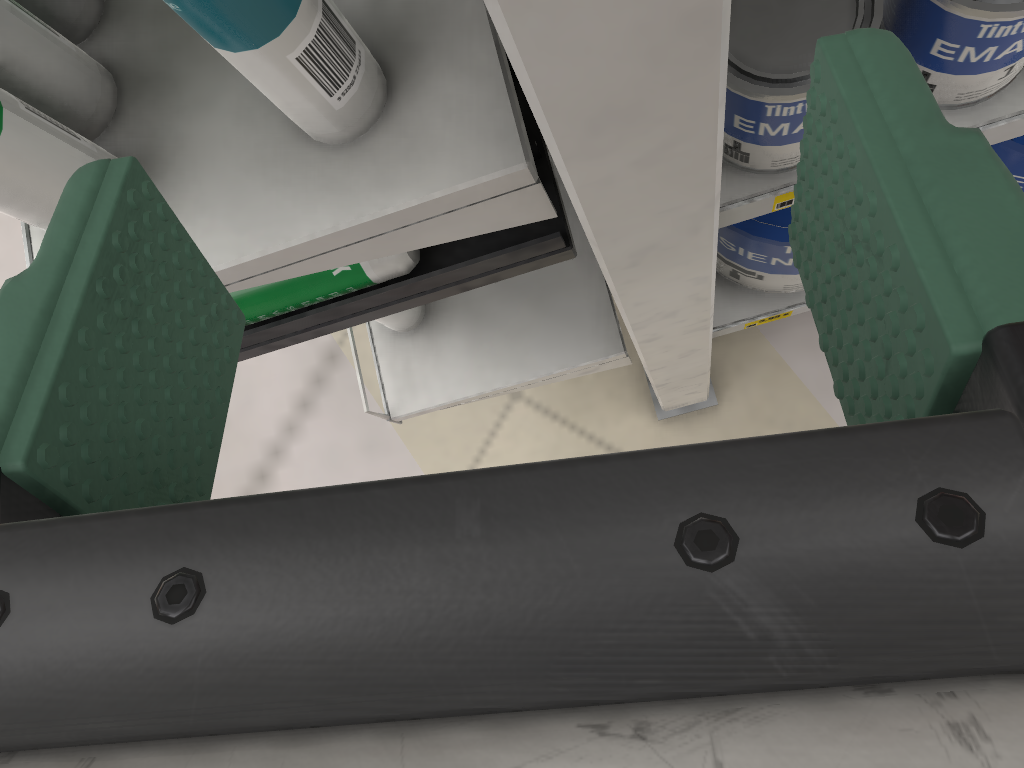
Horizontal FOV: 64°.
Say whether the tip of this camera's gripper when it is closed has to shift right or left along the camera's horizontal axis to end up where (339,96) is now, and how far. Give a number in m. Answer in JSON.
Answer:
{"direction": "left", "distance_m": 0.070}

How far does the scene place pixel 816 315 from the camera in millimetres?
122

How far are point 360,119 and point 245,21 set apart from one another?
88 mm

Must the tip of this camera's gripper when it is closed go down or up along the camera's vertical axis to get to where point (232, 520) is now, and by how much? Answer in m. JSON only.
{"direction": "down", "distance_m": 0.041}

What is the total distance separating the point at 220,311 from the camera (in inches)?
5.41

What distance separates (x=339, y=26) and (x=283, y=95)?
0.04 meters

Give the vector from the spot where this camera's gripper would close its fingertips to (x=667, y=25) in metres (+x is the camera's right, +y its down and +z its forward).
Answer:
(0.052, -0.081, 0.124)

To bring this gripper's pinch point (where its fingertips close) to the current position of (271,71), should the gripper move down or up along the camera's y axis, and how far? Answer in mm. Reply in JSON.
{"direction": "up", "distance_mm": 95}

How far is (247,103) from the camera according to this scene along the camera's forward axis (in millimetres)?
406

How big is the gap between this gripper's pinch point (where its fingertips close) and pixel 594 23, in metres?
0.14

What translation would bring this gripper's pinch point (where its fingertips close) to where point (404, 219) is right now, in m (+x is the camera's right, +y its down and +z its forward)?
(-0.047, -0.050, 0.264)

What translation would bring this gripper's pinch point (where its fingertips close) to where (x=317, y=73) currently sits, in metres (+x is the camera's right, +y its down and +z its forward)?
(-0.075, -0.098, 0.208)

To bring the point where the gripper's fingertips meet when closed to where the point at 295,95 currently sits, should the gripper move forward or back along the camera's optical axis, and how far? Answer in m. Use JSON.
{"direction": "forward", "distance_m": 0.216}

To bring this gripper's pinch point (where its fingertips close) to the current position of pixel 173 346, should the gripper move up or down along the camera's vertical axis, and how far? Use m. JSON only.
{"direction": "down", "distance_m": 0.023}

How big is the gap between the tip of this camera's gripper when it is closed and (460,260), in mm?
379

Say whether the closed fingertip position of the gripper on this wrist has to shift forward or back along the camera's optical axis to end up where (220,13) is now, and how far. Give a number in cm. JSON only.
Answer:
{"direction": "forward", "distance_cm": 15.9}

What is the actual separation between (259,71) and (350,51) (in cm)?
4.3

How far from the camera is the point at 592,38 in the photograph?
25.0 cm

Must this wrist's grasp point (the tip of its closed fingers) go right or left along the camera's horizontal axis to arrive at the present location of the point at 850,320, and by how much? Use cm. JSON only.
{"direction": "right", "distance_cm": 4.9}

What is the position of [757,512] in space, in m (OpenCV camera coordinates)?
(0.019, 0.010, 0.064)
